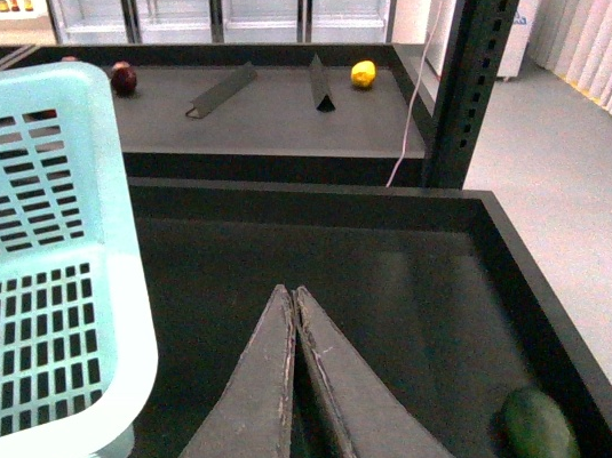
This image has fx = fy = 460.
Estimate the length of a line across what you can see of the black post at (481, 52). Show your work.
True span ≈ 7.2 cm
Edge pixels: (449, 42), (500, 58)
Span in pixels = √((500 − 449)² + (58 − 42)²) = 53 px
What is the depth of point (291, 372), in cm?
7.7
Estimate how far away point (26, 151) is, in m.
0.39
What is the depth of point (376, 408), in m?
0.07
